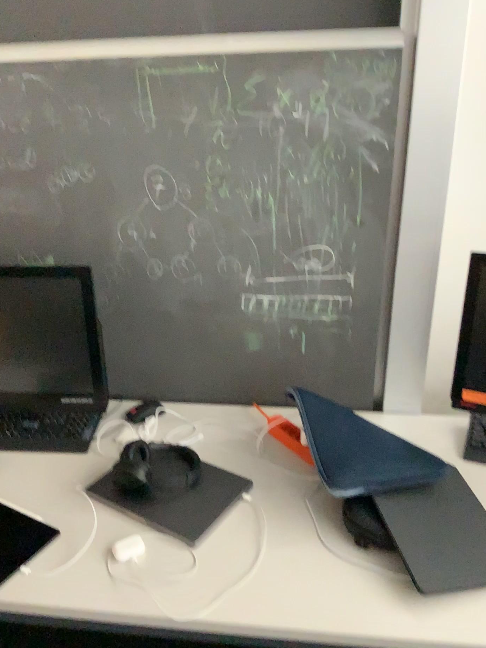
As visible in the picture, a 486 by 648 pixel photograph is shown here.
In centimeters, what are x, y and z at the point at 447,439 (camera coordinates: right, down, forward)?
(50, 29, 140)

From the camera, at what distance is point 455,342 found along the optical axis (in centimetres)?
168

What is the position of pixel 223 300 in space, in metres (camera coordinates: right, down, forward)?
(-0.05, -0.06, 1.50)

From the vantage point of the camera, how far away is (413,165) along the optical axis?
4.29ft

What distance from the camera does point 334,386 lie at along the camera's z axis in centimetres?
156

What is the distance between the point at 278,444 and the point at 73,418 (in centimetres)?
54

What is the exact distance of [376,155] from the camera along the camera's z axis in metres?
1.30

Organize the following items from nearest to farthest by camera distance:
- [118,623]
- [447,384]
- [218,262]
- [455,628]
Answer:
[455,628], [118,623], [218,262], [447,384]

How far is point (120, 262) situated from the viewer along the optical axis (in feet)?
4.91

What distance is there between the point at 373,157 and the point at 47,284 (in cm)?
83

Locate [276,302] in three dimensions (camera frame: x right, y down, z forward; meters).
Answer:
(0.09, -0.06, 1.48)

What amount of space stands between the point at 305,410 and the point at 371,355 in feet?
1.11

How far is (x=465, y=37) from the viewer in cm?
140

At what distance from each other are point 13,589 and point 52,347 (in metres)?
0.57

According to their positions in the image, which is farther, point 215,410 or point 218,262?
point 215,410

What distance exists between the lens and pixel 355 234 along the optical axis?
4.54 ft

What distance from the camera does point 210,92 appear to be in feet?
4.25

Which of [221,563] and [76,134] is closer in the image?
[221,563]

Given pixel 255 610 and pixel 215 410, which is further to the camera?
pixel 215 410

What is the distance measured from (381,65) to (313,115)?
18 cm

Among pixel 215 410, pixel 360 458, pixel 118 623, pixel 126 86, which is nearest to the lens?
pixel 118 623

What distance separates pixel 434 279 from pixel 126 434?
0.96 meters

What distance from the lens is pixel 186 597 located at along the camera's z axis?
996mm
